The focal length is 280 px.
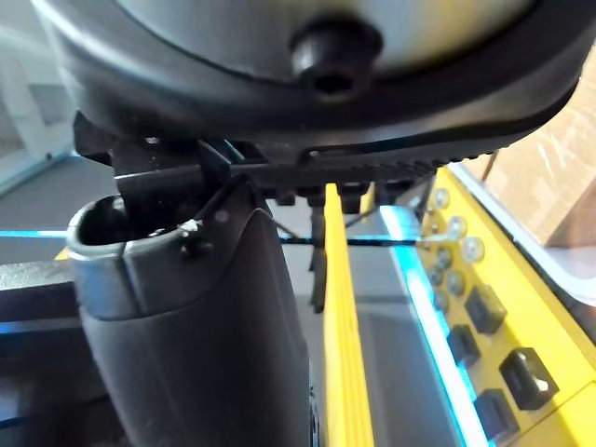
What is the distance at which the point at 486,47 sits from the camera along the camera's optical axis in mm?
47

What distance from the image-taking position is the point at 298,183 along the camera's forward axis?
80 millimetres

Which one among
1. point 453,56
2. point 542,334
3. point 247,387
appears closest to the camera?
point 453,56

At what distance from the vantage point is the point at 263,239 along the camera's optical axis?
0.248 ft

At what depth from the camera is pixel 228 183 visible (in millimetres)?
69

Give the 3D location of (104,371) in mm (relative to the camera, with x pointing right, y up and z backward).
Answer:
(-43, -31, -61)

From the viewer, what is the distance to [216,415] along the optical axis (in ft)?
0.218

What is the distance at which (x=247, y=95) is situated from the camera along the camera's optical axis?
50 millimetres

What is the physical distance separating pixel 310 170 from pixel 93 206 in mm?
52

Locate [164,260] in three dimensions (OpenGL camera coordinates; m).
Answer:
(-0.026, -0.006, -0.053)

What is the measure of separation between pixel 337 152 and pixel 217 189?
1.16 inches

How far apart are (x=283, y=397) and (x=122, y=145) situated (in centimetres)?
7.7

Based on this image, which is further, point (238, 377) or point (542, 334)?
point (542, 334)

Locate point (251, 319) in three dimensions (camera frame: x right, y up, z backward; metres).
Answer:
(-0.013, -0.022, -0.068)

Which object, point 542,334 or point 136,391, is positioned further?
point 542,334

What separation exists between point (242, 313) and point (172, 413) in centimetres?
2.7

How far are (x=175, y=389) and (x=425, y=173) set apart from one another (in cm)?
8.0

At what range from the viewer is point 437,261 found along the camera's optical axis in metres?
0.963

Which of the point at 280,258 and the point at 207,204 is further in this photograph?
the point at 280,258

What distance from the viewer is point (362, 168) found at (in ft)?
0.237

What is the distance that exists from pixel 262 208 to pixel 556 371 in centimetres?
76.2

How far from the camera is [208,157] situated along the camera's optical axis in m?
0.063

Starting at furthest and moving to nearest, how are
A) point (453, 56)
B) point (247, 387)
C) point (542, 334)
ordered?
point (542, 334) → point (247, 387) → point (453, 56)
